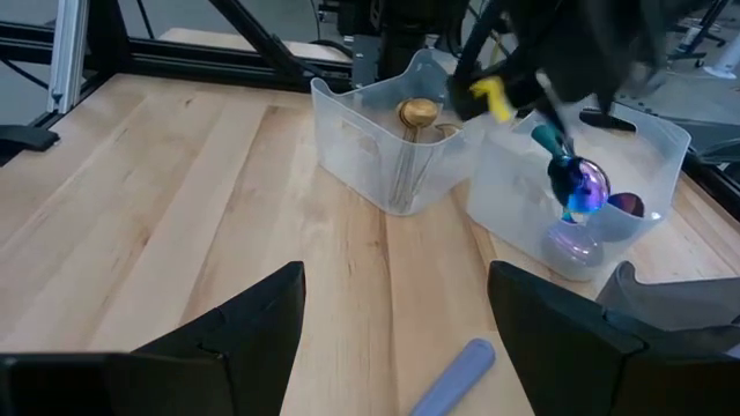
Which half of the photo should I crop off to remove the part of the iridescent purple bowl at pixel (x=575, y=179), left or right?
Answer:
right
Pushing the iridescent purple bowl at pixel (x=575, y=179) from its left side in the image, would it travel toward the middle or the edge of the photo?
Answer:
the edge
